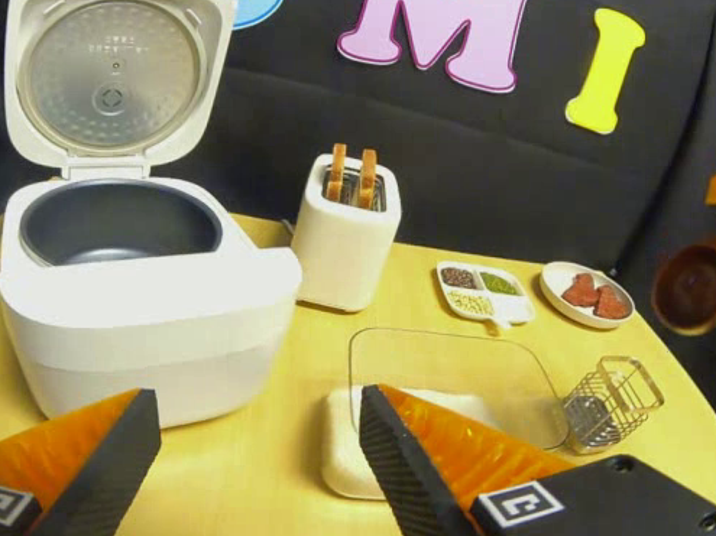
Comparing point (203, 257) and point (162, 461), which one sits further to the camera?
point (162, 461)

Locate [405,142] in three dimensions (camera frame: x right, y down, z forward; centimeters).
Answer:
(9.5, -26.1, 83.4)

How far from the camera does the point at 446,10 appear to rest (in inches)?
27.30

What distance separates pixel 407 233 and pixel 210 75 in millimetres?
580

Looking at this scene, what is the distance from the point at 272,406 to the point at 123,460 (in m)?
0.362

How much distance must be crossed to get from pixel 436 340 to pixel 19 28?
0.654m

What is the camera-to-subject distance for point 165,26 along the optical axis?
0.382m

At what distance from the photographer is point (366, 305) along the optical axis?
0.652m

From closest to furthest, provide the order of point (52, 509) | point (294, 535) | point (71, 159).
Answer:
1. point (52, 509)
2. point (294, 535)
3. point (71, 159)

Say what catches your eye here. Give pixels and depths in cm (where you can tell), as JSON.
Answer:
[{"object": "small wire basket", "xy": [612, 398]}, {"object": "wooden spoon", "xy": [699, 282]}, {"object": "clear tray", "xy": [469, 351]}, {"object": "white toaster", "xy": [346, 243], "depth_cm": 56.4}, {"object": "divided dish", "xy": [482, 291], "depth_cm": 74.8}, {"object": "white rice cooker", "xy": [136, 301], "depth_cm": 27.0}]

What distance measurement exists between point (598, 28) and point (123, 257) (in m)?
0.979

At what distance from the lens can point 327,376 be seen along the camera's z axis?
52.1cm

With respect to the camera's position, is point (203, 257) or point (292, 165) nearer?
point (203, 257)

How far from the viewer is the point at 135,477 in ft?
0.388

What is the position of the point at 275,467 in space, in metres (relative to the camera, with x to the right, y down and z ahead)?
(-0.064, 0.214, 0.391)

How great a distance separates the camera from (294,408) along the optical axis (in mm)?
466

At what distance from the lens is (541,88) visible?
80.8 centimetres

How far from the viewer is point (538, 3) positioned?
2.297 feet
